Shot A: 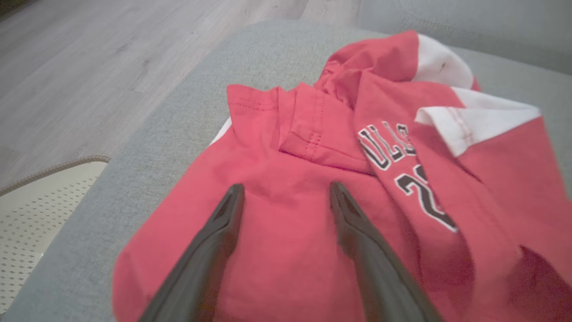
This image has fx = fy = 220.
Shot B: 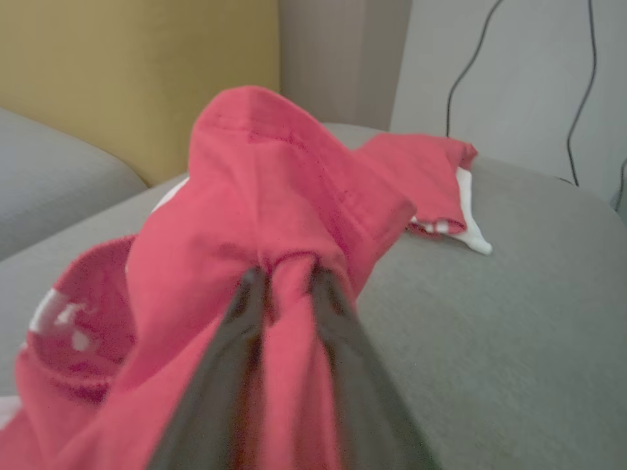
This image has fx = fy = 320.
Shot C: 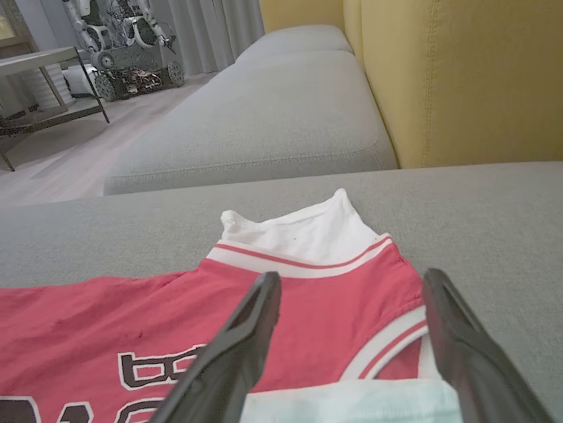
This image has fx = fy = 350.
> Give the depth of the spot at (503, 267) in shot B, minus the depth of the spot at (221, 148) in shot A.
15.8 cm
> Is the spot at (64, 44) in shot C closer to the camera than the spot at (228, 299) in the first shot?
no
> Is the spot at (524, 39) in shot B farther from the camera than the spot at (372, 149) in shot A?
yes
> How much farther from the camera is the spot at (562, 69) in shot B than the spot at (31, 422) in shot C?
40.2 cm
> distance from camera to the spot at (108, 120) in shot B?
57.3 cm
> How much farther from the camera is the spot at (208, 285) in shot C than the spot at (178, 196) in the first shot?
16.8 cm
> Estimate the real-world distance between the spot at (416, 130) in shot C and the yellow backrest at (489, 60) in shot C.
14.5 cm
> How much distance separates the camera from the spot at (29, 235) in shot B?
39.3 cm
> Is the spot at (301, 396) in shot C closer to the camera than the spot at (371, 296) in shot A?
no
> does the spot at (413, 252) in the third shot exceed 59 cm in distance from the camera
no
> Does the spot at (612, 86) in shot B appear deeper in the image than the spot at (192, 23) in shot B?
yes
